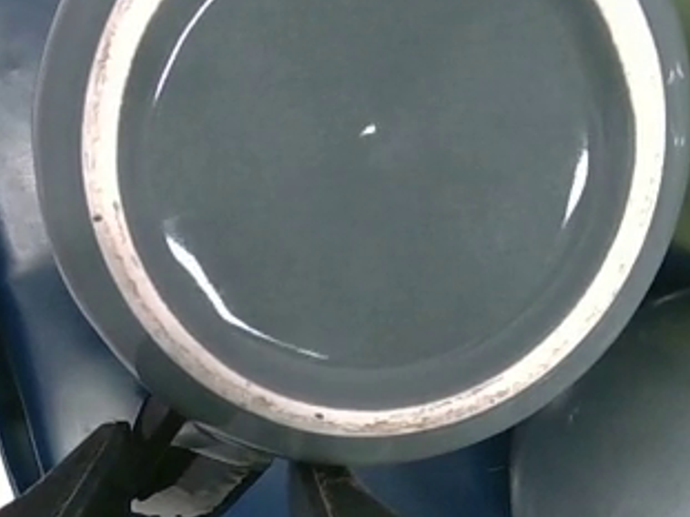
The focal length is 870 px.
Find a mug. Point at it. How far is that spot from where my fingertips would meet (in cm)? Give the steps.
Where the fingertips would meet: pixel (208, 446), depth ≈ 14.9 cm
Mug: pixel (360, 116), depth ≈ 10.2 cm
Ahead = object depth - fingertip depth = 10.2 - 14.9 = -4.7 cm
Right of the fingertips ≈ 2.0 cm
Down from the fingertips ≈ -4.5 cm
Distance = sqrt(ahead^2 + right^2 + down^2) = sqrt((-4.7)^2 + 2.0^2 + (-4.5)^2) = 6.8 cm
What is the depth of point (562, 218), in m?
0.11
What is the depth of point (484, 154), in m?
0.10
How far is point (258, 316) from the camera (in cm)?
10.9
